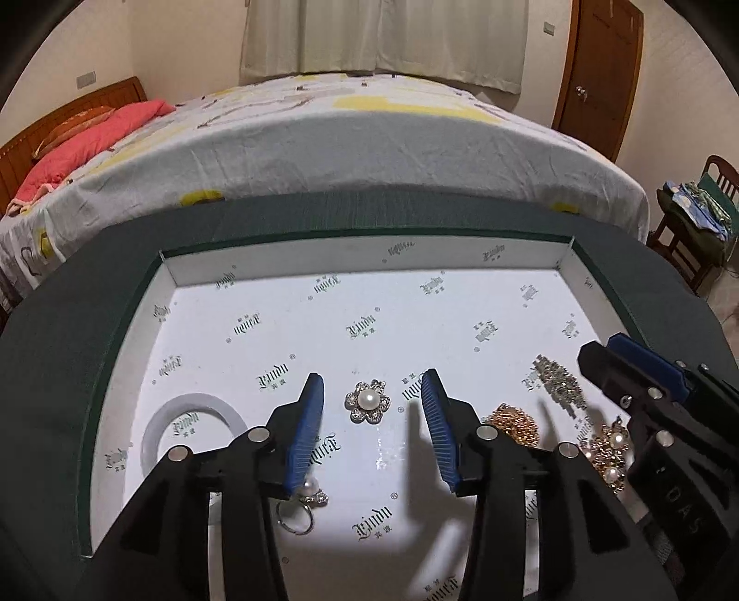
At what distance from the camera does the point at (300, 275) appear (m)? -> 0.19
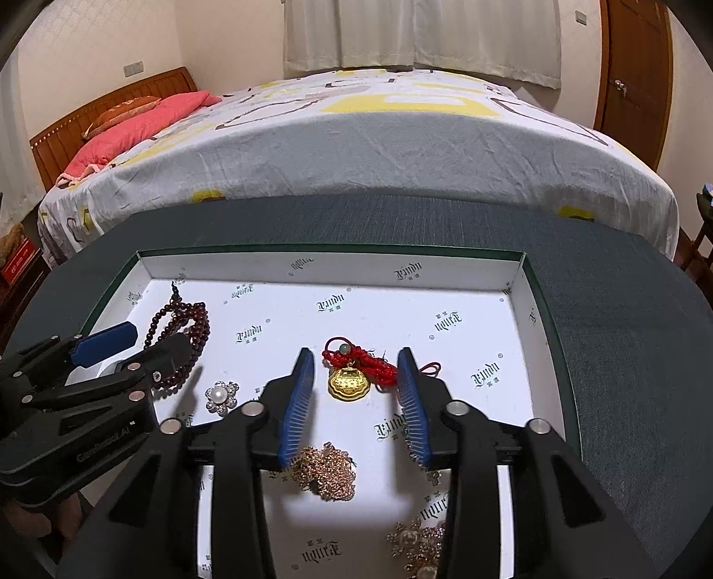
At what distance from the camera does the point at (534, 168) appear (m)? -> 0.28
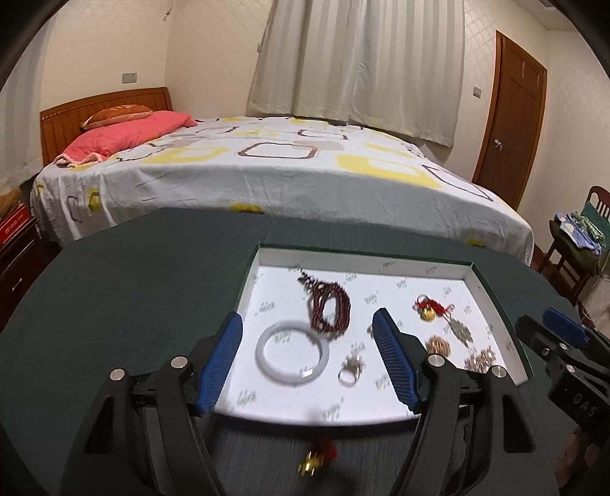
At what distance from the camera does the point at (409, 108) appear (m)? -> 1.39
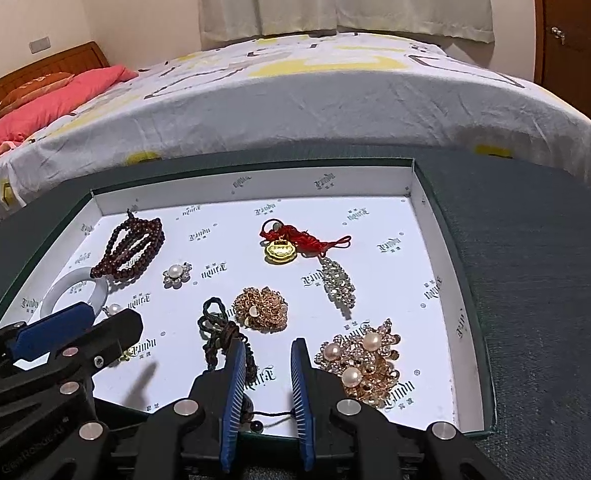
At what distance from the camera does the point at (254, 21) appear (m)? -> 1.44
